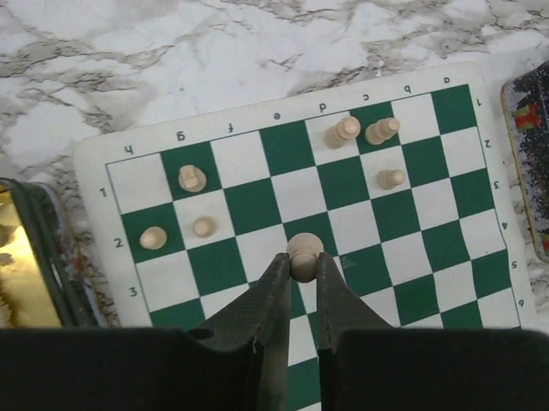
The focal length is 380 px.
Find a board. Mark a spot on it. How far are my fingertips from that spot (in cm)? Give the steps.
Where the fingertips would meet: at (304, 261), depth ~ 14.9 cm
Board: at (252, 205), depth ~ 29.0 cm
Ahead = object depth - fingertip depth = 29.0 - 14.9 = 14.1 cm
Right of the fingertips ~ -4.7 cm
Down from the fingertips ~ -2.5 cm
Straight-line distance = sqrt(ahead**2 + right**2 + down**2) = sqrt(14.1**2 + (-4.7)**2 + (-2.5)**2) = 15.1 cm
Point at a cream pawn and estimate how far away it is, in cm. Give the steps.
Pixel: (304, 249)
Edges: (289, 257), (318, 257)
Size in pixels = 318 - 289 = 29 px
Physical size ~ 1.1 cm
Depth = focal length * physical size / size in pixels = 380 * 1.1 / 29 = 14.4 cm
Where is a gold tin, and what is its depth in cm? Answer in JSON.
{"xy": [45, 253], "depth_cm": 22.1}
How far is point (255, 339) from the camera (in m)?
0.069
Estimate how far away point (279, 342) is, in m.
0.090
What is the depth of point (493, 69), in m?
0.333
